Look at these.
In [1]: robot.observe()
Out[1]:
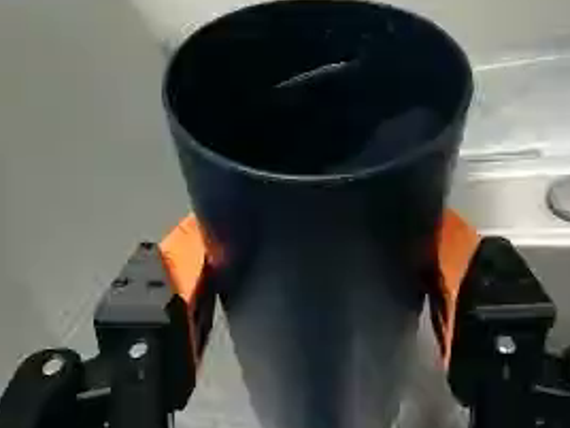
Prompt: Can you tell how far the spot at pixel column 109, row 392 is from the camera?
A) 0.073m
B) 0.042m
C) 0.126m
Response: C

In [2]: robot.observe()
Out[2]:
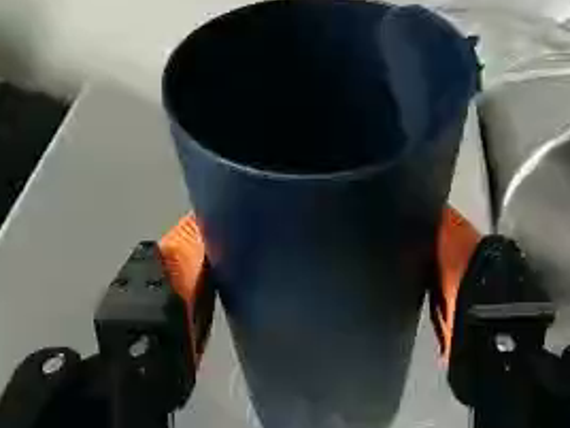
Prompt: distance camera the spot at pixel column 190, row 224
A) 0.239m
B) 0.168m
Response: B

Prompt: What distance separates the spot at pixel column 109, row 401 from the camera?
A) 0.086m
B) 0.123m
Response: B

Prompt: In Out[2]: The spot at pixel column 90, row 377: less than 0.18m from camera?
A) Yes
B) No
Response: A

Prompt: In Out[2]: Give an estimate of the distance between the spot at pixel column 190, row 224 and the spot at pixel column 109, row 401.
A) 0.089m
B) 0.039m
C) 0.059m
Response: C

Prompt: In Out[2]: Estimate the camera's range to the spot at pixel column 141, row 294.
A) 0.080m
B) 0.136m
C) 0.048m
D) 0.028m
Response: B

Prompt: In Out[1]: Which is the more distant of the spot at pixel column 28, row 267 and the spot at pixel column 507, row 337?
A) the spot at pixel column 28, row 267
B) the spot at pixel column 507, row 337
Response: A

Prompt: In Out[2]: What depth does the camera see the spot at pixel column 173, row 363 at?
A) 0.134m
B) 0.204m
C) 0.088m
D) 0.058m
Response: A

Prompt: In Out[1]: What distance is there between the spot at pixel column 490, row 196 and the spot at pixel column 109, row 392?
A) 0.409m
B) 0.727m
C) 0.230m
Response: A

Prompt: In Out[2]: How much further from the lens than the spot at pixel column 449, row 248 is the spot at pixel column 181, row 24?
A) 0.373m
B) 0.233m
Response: A

